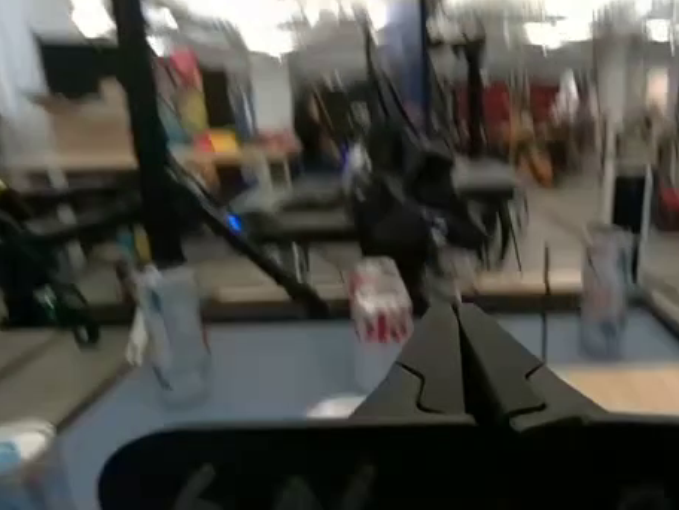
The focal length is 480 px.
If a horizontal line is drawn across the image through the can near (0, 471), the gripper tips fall above it.
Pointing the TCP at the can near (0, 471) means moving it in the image down.
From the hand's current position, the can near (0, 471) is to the left.
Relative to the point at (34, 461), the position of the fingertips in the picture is higher.
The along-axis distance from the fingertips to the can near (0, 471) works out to 3.9in.
